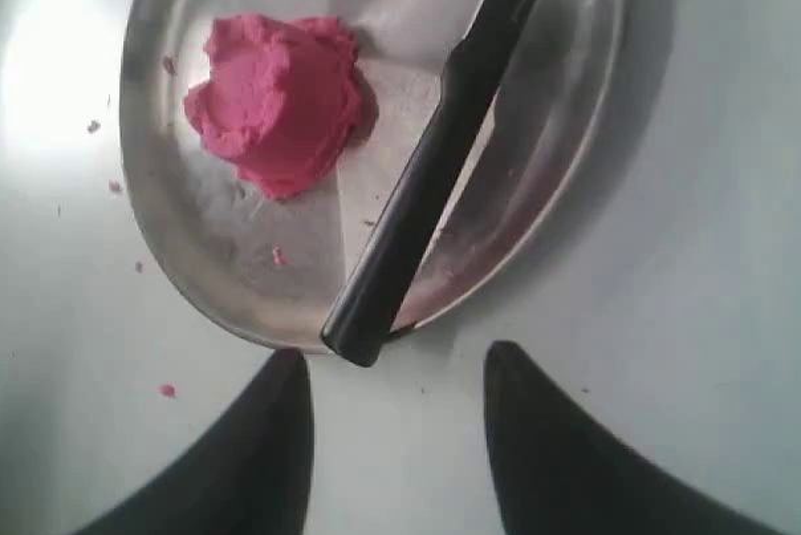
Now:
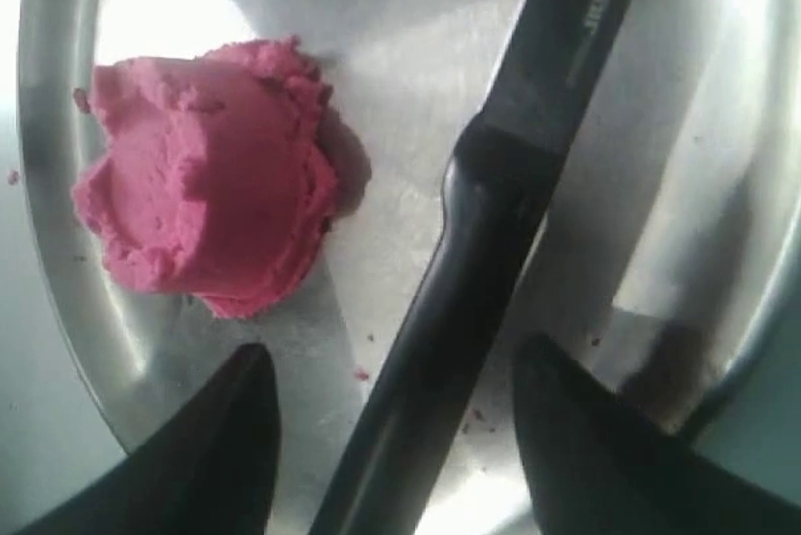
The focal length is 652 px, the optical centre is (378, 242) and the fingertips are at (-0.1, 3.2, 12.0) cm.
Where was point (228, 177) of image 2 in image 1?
[299, 82]
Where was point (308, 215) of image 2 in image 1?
[341, 121]
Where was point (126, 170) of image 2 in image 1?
[223, 86]
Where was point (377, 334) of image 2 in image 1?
[381, 193]
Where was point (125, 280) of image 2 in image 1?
[219, 151]
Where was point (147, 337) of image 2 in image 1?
[210, 219]
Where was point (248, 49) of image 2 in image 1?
[310, 20]
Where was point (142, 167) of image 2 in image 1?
[236, 83]
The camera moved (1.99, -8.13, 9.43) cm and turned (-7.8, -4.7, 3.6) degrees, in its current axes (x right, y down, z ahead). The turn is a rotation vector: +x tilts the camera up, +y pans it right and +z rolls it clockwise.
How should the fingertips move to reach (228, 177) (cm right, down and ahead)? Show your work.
Match in image 1: (299, 82)
Lens distortion: small
Corrected for the turn = (299, 82) rotated by (7.8, 4.7, -3.6) degrees = (338, -11)
Shift in y = -11 - 177 = -188 px
Pixels from centre = -11 - 242 = -253 px
Depth = (focal length · move down - pixels from centre · move ahead) / shift = (652 · (-8.13) - (-253) · 9.43) / (-188) = (-5300.76 - (-2385.79)) / (-188) = -2914.97 / (-188) = 15.5 cm
Right of the camera = (x - centre x) · depth / focal length = (228 - 378) · 15.5 / 652 = -3.6 cm
Down from the camera = (y - centre y) · depth / focal length = (177 - 242) · 15.5 / 652 = -1.5 cm
Offset = (right, down, depth) - fingertips = (-3.6, -1.5, 15.5) - (-0.1, 3.2, 12.0) = (-3.5, -4.7, 3.5) cm
Between the fingers? no
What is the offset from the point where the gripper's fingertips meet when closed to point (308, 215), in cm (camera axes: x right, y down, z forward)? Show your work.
Match in image 1: (341, 121)
Lens distortion: small
Corrected for the turn = (341, 121) rotated by (7.8, 4.7, -3.6) degrees = (384, 28)
Shift in y = 28 - 215 = -187 px
Pixels from centre = 28 - 242 = -214 px
Depth = (focal length · move down - pixels from centre · move ahead) / shift = (652 · (-8.13) - (-214) · 9.43) / (-187) = (-5300.76 - (-2018.02)) / (-187) = -3282.74 / (-187) = 17.6 cm
Right of the camera = (x - centre x) · depth / focal length = (308 - 378) · 17.6 / 652 = -1.9 cm
Down from the camera = (y - centre y) · depth / focal length = (215 - 242) · 17.6 / 652 = -0.7 cm
Offset = (right, down, depth) - fingertips = (-1.9, -0.7, 17.6) - (-0.1, 3.2, 12.0) = (-1.8, -3.9, 5.6) cm
Between the fingers? no
